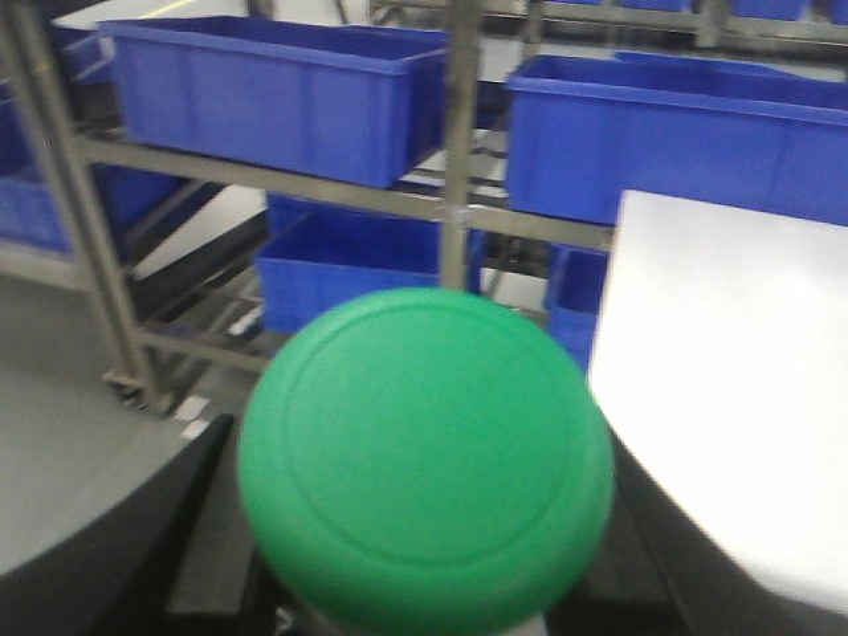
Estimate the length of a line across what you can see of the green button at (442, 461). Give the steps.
True size ≈ 4.4 cm
Edge pixels: (237, 461), (612, 461)
Apparent size = 612 - 237 = 375 px
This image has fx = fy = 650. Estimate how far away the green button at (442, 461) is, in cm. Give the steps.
Depth = focal length * true size / apparent size = 650 * 4.4 / 375 = 7.6 cm
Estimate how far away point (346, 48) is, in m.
1.171
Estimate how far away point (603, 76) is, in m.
1.054
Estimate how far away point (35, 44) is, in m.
0.980
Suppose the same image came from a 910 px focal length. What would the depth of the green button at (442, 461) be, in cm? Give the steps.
Depth = focal length * true size / apparent size = 910 * 4.4 / 375 = 10.7 cm
